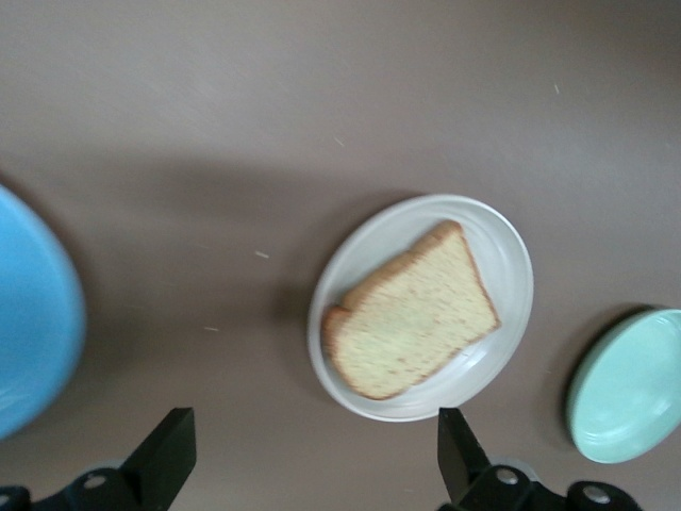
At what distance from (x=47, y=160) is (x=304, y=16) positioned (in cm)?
17.9

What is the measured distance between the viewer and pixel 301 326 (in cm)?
33.0

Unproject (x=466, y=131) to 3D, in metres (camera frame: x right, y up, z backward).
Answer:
(0.096, 0.101, -0.322)

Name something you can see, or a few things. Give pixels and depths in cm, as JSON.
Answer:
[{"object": "blue plate", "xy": [33, 312], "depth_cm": 25.1}]

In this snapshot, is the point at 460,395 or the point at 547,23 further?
the point at 460,395

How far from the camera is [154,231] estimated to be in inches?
10.70

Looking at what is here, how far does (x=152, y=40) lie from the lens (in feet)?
0.786

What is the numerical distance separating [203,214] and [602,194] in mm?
357

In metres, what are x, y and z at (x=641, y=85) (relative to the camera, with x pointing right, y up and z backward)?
(0.262, 0.154, -0.361)

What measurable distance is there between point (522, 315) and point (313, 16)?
30.6 centimetres

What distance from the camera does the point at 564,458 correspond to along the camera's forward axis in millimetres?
499

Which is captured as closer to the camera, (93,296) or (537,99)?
(93,296)

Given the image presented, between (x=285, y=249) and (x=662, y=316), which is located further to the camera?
(x=662, y=316)

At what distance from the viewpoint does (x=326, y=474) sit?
38.6cm

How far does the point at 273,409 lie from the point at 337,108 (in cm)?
24.5

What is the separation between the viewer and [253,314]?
313 mm

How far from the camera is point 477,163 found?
33.3cm

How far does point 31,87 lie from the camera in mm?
228
